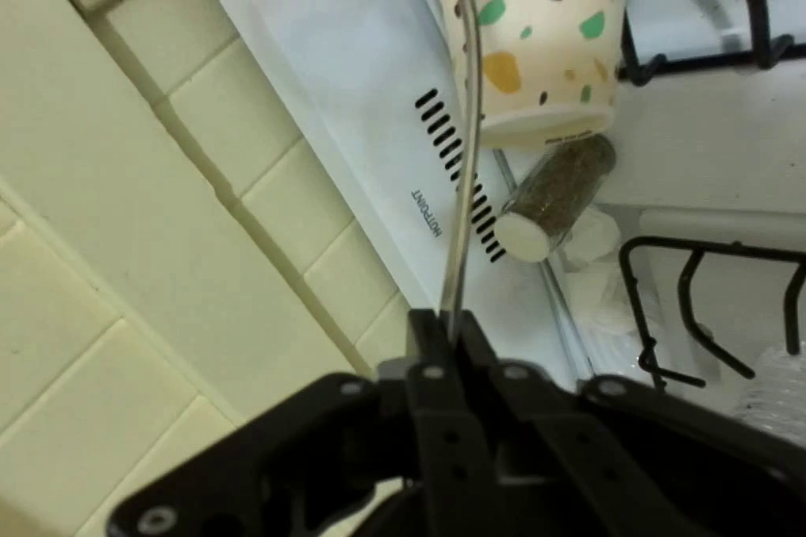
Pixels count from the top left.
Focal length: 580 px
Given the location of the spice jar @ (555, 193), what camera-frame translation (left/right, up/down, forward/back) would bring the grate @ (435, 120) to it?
right by 6.5 cm, then down by 5.9 cm, then back by 4.8 cm
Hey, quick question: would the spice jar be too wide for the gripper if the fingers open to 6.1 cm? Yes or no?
no
